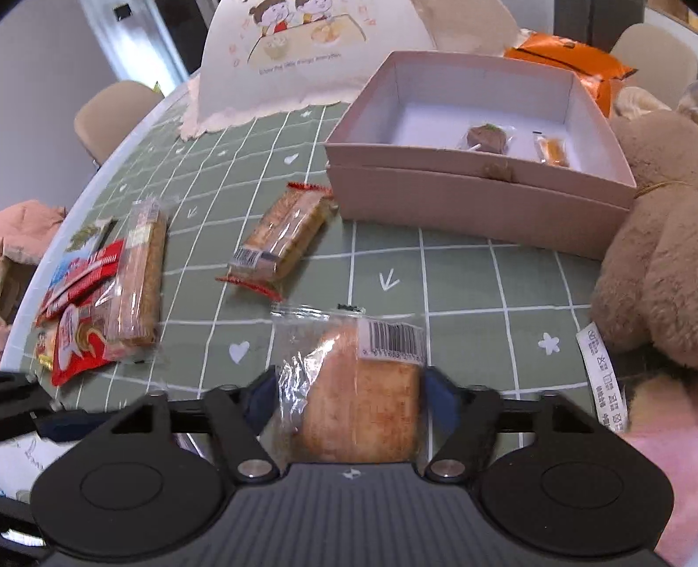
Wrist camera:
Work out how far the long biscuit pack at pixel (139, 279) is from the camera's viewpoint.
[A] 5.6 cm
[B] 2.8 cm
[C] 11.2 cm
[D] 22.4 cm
D
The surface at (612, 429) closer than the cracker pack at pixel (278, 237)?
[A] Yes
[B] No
A
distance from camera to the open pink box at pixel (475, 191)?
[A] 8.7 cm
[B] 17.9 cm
B
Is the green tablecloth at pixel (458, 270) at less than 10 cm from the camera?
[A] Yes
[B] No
B
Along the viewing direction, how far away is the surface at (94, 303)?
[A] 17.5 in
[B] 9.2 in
B
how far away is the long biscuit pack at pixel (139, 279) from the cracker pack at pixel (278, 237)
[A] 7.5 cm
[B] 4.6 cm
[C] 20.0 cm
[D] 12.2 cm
D
